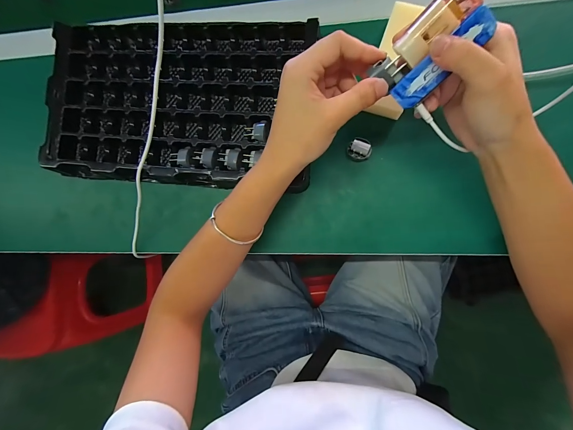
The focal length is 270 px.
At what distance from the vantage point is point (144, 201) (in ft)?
1.174

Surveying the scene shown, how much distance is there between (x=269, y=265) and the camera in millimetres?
534

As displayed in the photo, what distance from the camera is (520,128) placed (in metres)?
0.214

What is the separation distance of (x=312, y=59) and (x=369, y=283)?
392mm

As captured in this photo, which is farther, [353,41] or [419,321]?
[419,321]

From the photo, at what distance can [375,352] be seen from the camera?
0.419 metres

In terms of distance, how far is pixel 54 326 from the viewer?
67.6 centimetres

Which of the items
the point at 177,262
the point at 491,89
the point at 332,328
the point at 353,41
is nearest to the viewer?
the point at 491,89

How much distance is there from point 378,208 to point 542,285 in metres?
0.178

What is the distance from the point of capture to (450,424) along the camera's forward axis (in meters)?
0.223

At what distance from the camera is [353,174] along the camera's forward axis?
33.6 cm

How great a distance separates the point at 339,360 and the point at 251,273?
217mm

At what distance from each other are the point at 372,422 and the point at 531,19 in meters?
0.514

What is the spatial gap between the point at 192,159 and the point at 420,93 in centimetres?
26.5

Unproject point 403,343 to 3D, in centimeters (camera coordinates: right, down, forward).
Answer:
(19.1, 20.9, 43.3)

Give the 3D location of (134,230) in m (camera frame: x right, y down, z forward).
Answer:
(-0.203, 0.020, 0.354)

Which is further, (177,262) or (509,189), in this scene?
(177,262)

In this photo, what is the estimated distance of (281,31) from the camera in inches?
13.03

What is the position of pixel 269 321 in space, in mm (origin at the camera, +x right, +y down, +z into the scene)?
(-30, 187, 468)

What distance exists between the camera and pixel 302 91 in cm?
22.0

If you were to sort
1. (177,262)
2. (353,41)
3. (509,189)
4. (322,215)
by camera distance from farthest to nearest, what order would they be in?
(322,215), (177,262), (509,189), (353,41)

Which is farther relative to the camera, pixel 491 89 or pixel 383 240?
pixel 383 240

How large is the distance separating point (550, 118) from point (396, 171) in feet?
0.883
